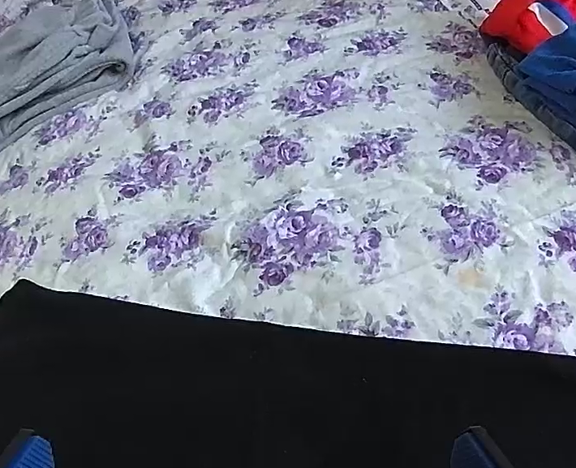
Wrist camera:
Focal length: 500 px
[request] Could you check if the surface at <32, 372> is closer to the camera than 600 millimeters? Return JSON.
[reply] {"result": true}
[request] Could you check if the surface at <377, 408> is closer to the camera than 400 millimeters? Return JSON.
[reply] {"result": true}
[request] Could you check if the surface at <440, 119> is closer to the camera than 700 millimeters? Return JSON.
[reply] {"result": true}
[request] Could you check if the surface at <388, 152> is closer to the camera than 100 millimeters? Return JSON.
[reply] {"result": false}
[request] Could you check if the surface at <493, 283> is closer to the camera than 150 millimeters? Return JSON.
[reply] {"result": false}
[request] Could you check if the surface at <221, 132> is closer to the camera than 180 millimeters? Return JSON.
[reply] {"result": false}
